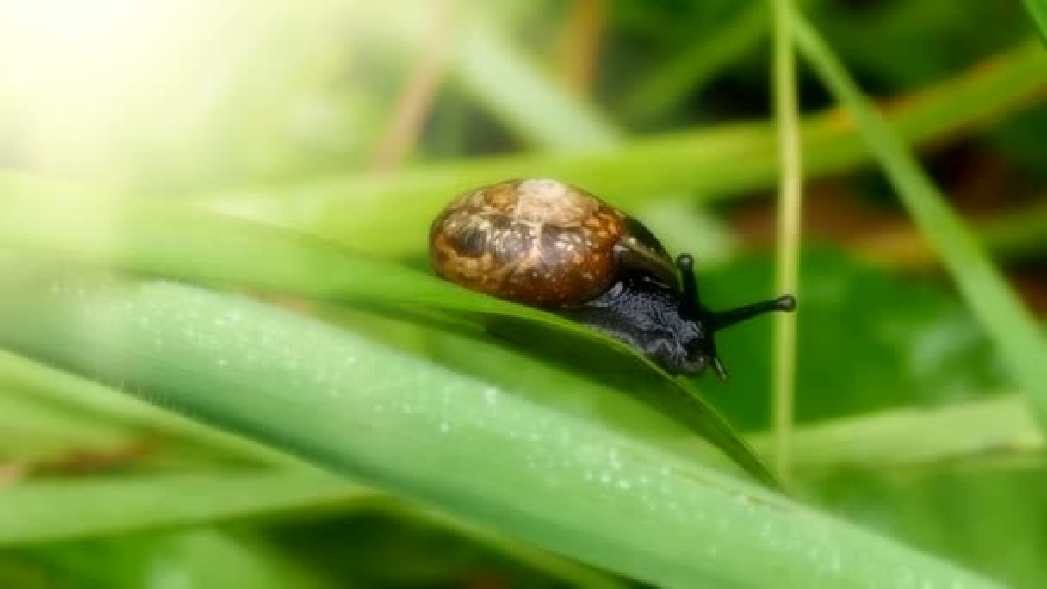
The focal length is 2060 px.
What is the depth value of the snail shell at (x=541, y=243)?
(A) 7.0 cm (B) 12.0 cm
B
